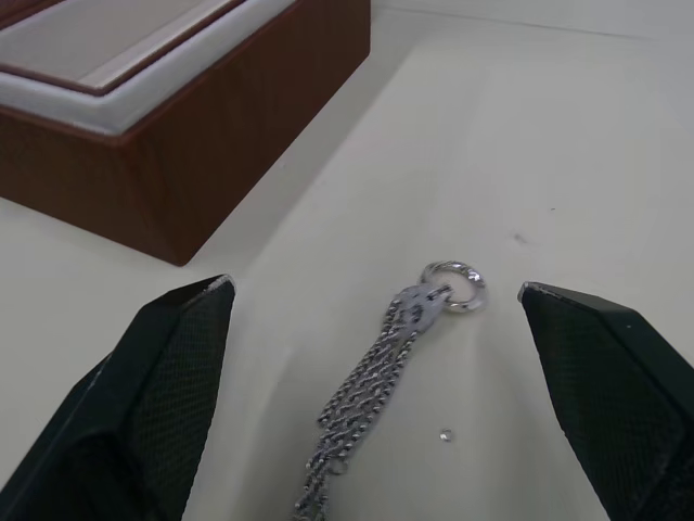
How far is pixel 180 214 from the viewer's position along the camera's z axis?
13.5 cm

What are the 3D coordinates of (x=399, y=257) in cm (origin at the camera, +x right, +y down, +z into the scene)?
(1.8, -0.1, 14.4)

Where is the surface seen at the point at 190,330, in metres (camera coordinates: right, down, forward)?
(-0.028, 0.013, 0.075)

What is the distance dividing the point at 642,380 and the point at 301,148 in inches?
6.13

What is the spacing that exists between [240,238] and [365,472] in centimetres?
9.0

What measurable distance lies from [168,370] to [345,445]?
57 mm

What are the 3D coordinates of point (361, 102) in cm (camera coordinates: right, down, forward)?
(0.7, -7.8, 21.0)

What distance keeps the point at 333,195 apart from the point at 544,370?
0.335 ft

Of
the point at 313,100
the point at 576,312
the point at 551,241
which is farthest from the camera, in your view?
the point at 313,100

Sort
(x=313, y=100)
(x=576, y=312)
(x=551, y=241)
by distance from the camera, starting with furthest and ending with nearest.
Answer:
(x=313, y=100) > (x=551, y=241) > (x=576, y=312)

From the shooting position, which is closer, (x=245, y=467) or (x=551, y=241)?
(x=245, y=467)

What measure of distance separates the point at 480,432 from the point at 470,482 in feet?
0.041

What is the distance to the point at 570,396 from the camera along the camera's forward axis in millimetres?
81

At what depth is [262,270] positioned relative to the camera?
0.473 feet

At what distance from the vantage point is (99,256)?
0.151 m

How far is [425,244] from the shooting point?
0.482 feet

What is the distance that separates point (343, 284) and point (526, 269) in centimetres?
6.0

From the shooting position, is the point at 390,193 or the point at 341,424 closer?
the point at 341,424

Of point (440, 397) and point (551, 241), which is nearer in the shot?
point (440, 397)

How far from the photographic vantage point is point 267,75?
15.4cm

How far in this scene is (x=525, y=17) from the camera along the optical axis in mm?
265

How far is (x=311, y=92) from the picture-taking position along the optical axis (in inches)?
7.52

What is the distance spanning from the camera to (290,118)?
181 mm
